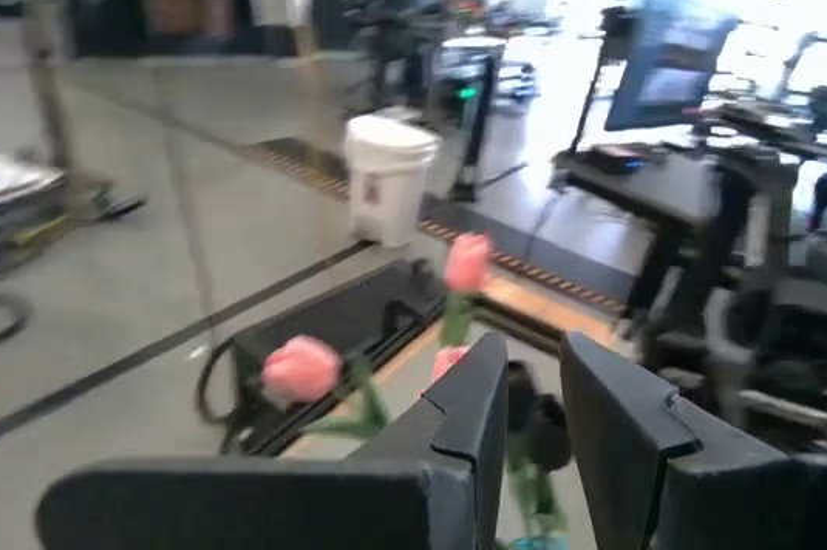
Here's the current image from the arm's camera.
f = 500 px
The width across the red tulip located at <303, 366> works out to 0.044 m.
